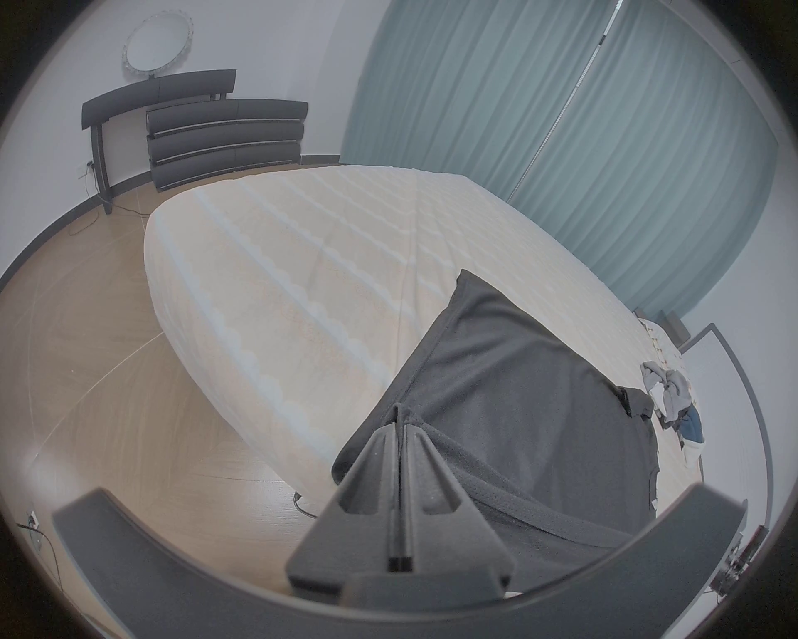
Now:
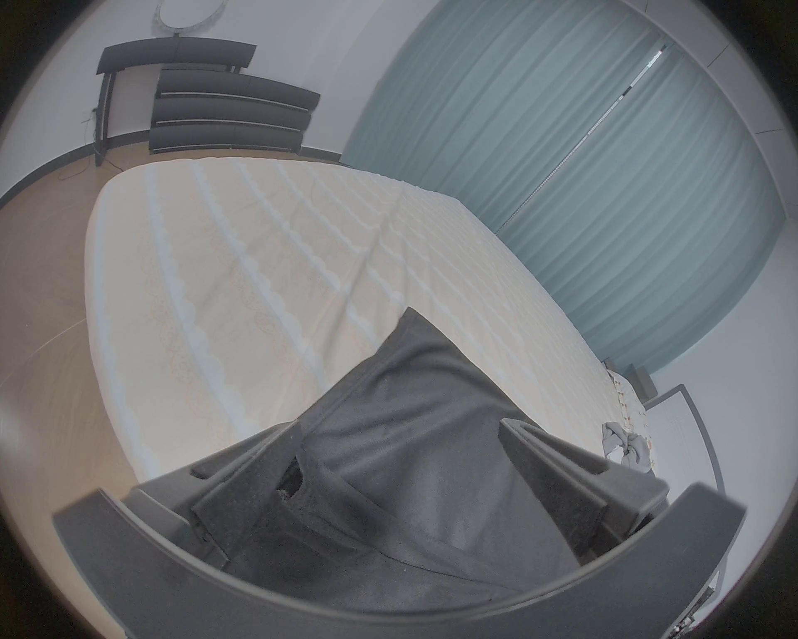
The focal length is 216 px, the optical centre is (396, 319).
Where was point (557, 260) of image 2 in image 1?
[571, 218]
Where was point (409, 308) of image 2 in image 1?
[463, 270]
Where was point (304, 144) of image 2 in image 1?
[303, 152]
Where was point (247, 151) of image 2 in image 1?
[251, 170]
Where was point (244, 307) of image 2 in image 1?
[343, 283]
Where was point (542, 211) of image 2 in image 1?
[547, 173]
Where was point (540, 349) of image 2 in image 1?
[570, 299]
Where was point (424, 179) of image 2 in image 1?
[426, 163]
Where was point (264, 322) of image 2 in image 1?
[363, 292]
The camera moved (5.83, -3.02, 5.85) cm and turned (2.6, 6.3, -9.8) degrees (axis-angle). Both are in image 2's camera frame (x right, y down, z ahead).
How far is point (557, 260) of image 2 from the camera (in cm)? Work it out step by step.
In image 1: (571, 218)
Lens distortion: too large to triangulate
Estimated depth ≈ 123.8 cm
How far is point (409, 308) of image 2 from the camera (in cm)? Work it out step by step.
In image 1: (463, 270)
Lens distortion: small
Corrected for the turn = (463, 270) rotated by (-2.6, -6.3, 9.8) degrees = (444, 291)
Shift in x = 444 − 409 = 35 px
Pixels from centre = 444 − 396 = 48 px
Depth = (focal length × move right − pixels from centre × move ahead) / shift = (216 × 5.83 − 48 × 5.85) / 35 = (1259.28 − 280.8) / 35 = 978.48 / 35 = 28.0 cm
